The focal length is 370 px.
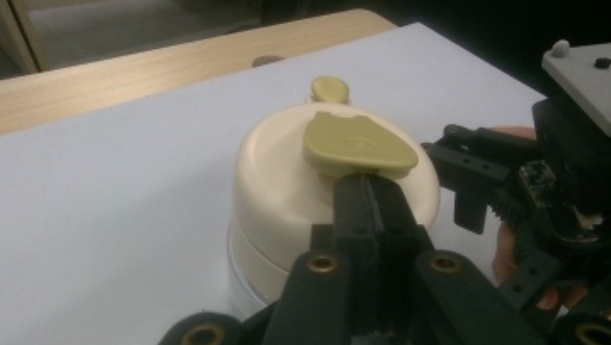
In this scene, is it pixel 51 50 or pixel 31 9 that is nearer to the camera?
pixel 31 9

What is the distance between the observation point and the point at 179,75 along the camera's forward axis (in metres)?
0.386

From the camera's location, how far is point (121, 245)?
0.739 ft

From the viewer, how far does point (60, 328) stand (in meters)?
0.190

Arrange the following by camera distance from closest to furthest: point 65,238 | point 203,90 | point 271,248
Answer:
point 271,248
point 65,238
point 203,90

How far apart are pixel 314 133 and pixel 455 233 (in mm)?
202

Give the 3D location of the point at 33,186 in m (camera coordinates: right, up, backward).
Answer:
(-0.173, -0.009, -0.245)

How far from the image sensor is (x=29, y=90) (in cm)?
33.8

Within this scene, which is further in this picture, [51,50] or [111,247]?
[51,50]

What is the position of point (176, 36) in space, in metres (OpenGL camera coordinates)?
(-0.585, 0.619, -1.730)

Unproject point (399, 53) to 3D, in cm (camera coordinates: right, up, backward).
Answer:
(11.5, 14.6, -45.0)

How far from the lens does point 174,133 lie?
29.6 centimetres

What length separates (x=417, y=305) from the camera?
0.070 meters

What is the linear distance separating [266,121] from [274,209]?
0.040m

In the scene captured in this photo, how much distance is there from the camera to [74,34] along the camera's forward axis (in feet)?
5.294

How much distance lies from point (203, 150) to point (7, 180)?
12.2 centimetres

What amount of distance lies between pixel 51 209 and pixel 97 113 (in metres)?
0.095

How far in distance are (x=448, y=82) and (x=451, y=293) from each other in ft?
1.337

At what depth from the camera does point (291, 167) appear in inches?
4.41

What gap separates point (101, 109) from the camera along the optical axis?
0.303 metres

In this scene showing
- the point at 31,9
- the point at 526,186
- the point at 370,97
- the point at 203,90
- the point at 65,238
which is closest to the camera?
the point at 526,186

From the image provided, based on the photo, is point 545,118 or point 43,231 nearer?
point 545,118
